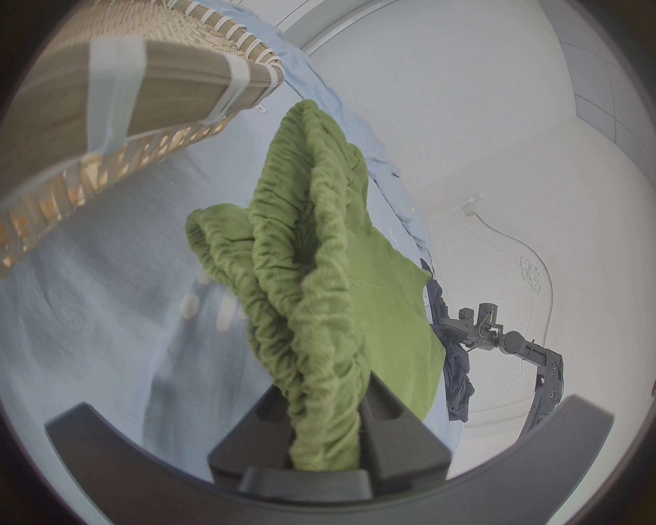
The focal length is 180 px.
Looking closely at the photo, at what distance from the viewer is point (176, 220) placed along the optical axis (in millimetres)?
71

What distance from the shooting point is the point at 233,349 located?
0.076 metres

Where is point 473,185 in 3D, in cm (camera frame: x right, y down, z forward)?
(122.8, -66.0, 116.6)

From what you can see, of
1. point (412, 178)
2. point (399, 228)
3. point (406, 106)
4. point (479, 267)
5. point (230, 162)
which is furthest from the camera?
point (412, 178)

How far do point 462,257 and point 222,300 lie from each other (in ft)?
4.146

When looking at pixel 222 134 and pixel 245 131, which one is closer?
pixel 222 134

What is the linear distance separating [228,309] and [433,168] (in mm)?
1943

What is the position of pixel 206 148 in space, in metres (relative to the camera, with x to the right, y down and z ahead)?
(-0.087, -0.082, 0.098)

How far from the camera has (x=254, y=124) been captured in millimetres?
155

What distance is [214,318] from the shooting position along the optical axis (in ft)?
0.244

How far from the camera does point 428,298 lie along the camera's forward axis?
0.566 meters

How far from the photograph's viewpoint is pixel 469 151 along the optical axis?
1.216 meters

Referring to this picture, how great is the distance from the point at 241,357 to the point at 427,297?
24.00 inches

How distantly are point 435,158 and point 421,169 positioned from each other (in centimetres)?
16.6

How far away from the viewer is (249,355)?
8.0cm

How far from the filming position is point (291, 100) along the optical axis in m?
0.280

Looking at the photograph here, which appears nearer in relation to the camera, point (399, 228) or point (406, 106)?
point (399, 228)

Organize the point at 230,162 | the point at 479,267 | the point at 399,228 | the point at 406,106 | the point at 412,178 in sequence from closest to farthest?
the point at 230,162 < the point at 399,228 < the point at 479,267 < the point at 406,106 < the point at 412,178

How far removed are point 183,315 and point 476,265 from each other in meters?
1.254

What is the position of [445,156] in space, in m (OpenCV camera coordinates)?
(1.087, -0.985, 1.305)

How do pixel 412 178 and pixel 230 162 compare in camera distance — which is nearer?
pixel 230 162

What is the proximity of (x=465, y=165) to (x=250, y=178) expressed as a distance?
205.9 centimetres

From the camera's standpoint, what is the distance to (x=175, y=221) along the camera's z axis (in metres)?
0.070
